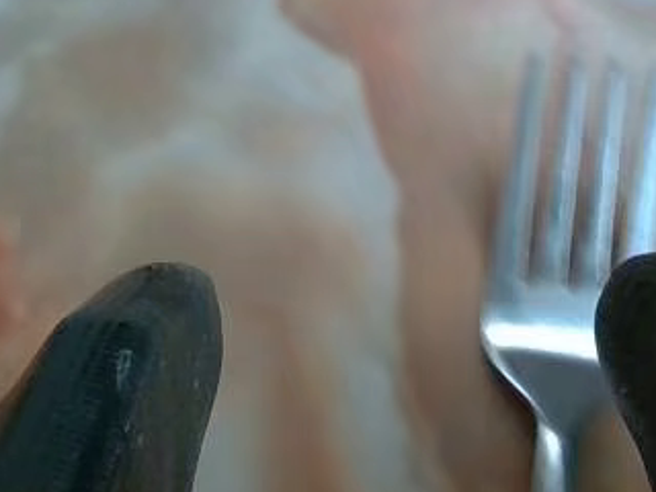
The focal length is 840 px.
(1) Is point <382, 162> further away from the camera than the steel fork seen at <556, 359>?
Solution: yep
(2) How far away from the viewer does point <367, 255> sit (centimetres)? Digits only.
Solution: 13.6
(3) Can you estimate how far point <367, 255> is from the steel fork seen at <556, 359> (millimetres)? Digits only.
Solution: 35
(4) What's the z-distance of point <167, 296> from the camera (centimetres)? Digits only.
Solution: 8.9
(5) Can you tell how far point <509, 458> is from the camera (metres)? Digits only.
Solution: 0.116
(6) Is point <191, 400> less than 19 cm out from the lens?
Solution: yep
